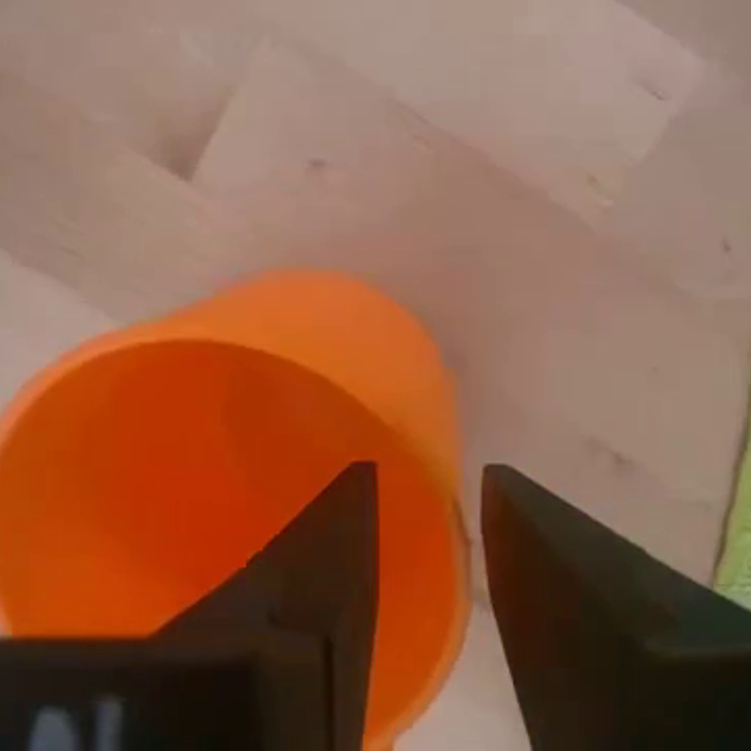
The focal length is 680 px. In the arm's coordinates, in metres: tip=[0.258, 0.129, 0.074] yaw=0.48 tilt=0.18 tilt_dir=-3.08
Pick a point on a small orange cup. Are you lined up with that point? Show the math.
Small orange cup: pixel (167, 445)
Going straight down, the gripper lands at: (468, 358)
Offset right in the image ≈ -0.069 m
Offset up in the image ≈ -0.014 m
Image right, in the arm's axes = (cos(yaw), sin(yaw)) = (cos(0.48), sin(0.48)) = (0.887, 0.462)
Image up, in the arm's axes = (-sin(yaw), cos(yaw)) = (-0.462, 0.887)
Move = offset right × image right + offset up × image up = -0.069 × (0.887, 0.462) + (-0.014) × (-0.462, 0.887) = (-0.055, -0.044) m
Target = tip + move = (0.258, 0.129) + (-0.055, -0.044) = (0.203, 0.085) m
Length of the move = √((-0.055)² + (-0.044)²) = 0.070 m
Lined up (within 0.02 m)? 0.070 ≥ 0.02, so no
